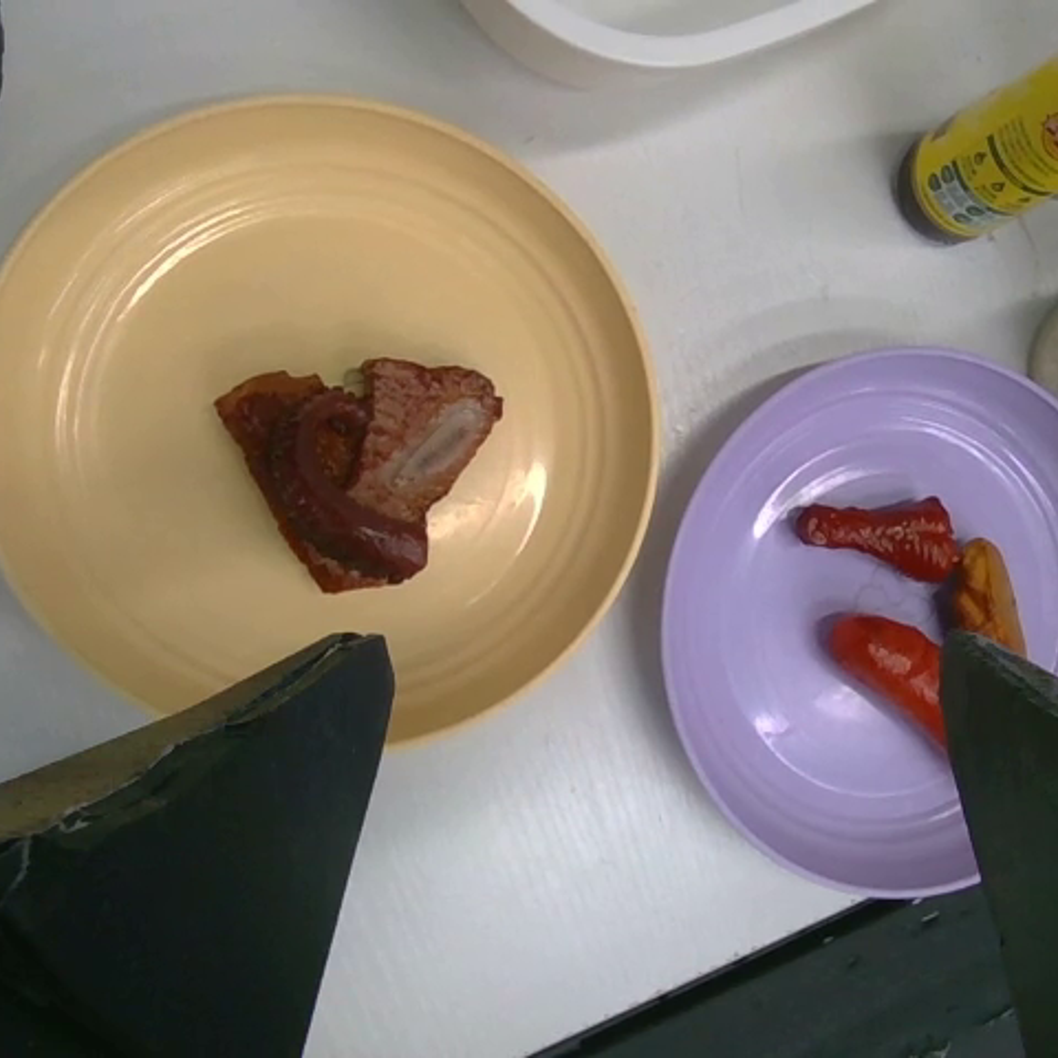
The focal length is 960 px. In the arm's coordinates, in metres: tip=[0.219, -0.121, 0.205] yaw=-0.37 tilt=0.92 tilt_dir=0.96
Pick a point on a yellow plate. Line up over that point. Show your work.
Yellow plate: at (303, 236)
Spot straight below the gripper: (505, 596)
Offset right in the image ≈ -0.065 m
Offset up in the image ≈ 0.114 m
Image right, in the arm's axes = (cos(yaw), sin(yaw)) = (cos(-0.37), sin(-0.37)) = (0.932, -0.362)
Image up, in the arm's axes = (-sin(yaw), cos(yaw)) = (0.362, 0.932)
Move = offset right × image right + offset up × image up = -0.065 × (0.932, -0.362) + 0.114 × (0.362, 0.932) = (-0.019, 0.130) m
Target = tip + move = (0.219, -0.121) + (-0.019, 0.130) = (0.200, 0.009) m
Distance to move = √((-0.019)² + 0.130²) = 0.131 m
Already lined up (within 0.02 m)? 0.131 ≥ 0.02, so no
